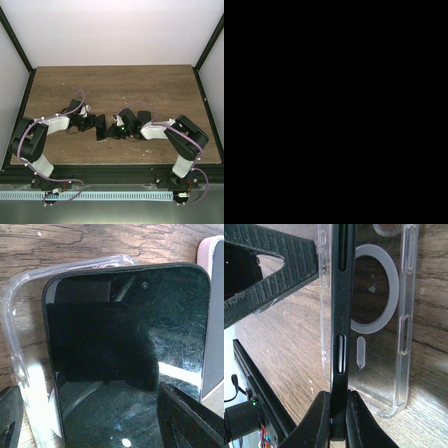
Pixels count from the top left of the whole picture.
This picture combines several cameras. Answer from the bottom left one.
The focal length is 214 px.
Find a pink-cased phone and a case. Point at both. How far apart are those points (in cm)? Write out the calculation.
Pink-cased phone: pixel (222, 313), depth ≈ 20.0 cm
Case: pixel (21, 329), depth ≈ 9.4 cm
Gap in the image plane ≈ 15.7 cm
Depth gap = 20.0 − 9.4 = 10.6 cm
Straight-line distance = √(gap in the image plane² + depth gap²) = √(15.7² + 10.6²) = 18.9 cm
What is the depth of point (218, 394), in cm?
27.1
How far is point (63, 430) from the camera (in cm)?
10.6
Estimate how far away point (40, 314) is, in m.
0.098
